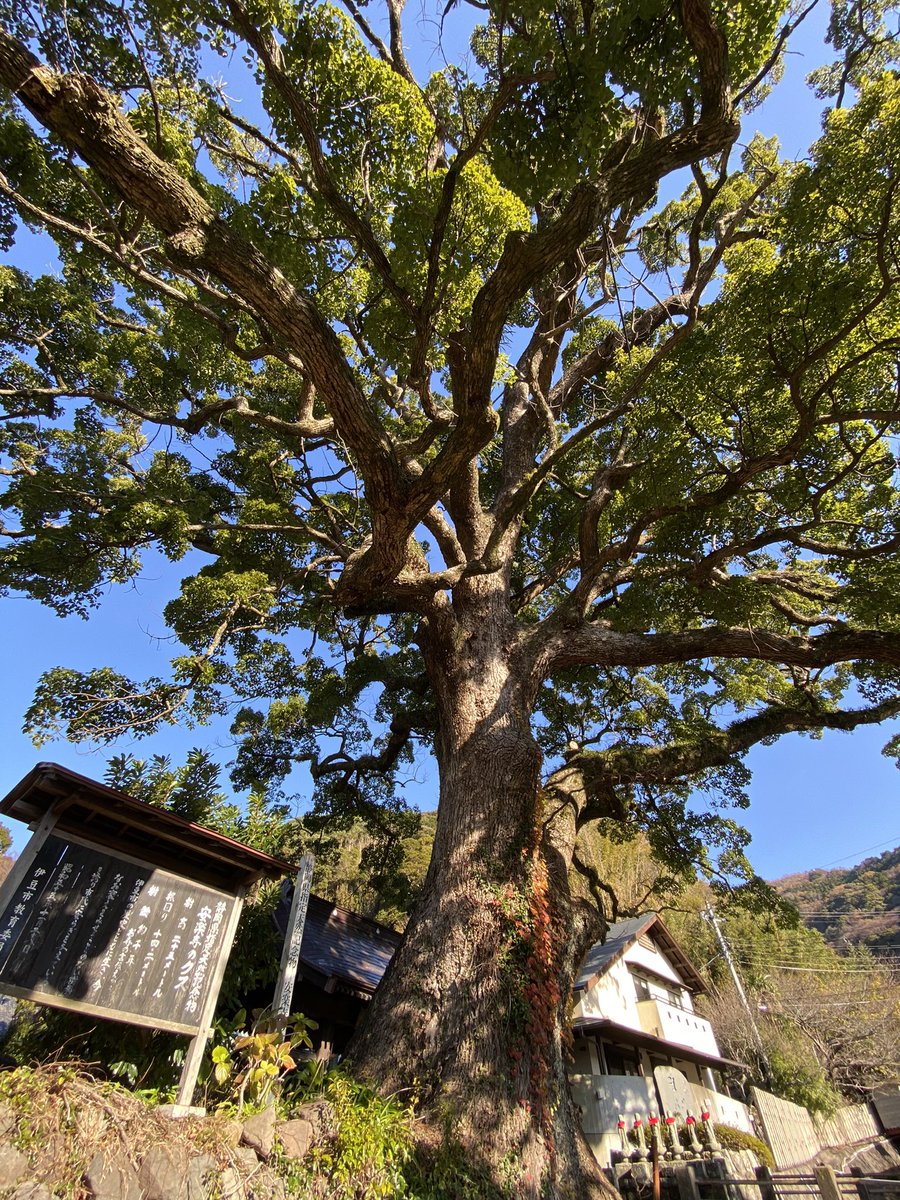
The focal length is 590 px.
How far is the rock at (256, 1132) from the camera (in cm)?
336.9
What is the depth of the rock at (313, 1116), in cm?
371.3
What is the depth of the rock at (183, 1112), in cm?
332.7
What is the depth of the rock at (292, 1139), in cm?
352.5
